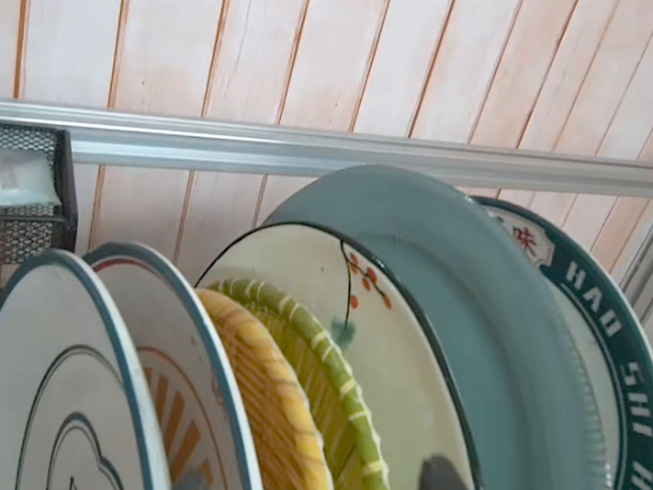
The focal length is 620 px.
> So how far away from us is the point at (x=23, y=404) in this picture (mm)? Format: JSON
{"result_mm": 229}
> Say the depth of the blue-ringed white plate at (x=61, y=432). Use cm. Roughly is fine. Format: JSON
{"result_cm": 21}
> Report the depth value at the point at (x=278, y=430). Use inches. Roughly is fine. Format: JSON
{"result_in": 8}
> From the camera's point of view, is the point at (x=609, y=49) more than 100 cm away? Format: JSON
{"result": false}
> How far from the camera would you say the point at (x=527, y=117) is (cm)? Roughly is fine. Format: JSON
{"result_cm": 65}
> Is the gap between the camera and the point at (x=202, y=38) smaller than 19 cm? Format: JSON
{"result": false}
